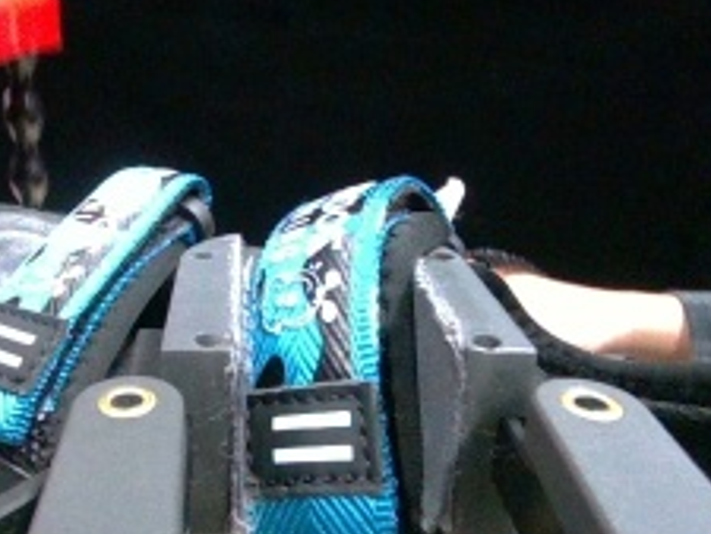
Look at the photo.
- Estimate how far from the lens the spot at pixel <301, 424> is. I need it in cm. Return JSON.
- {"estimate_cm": 8}
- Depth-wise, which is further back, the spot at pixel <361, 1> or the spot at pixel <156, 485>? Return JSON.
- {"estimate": "spot at pixel <361, 1>"}
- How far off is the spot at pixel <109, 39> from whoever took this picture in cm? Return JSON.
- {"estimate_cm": 131}
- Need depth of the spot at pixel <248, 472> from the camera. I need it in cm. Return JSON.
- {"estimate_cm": 8}
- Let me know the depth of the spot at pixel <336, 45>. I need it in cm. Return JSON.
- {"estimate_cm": 132}
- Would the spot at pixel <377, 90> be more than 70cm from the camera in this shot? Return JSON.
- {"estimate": true}
